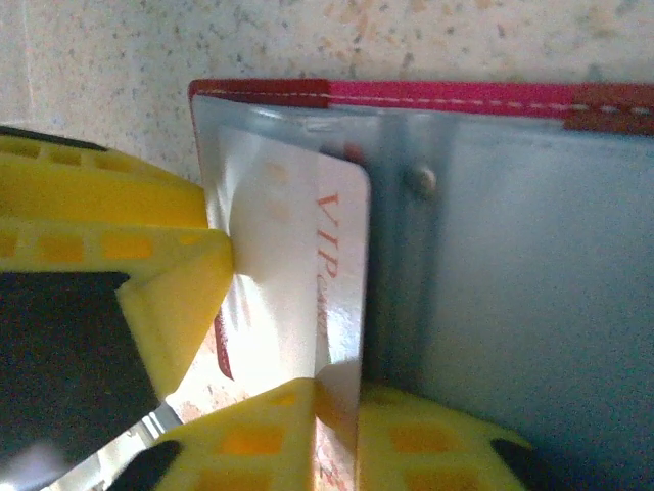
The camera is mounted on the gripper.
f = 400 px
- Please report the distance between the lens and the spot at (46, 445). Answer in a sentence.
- Its depth is about 3.2 inches.
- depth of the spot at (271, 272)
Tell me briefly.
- Depth: 3.8 inches.
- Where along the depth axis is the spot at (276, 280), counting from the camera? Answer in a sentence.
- That's 3.7 inches.
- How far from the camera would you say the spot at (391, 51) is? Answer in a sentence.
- That's 2.7 inches.
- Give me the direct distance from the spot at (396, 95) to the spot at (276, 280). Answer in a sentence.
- That's roughly 1.9 inches.
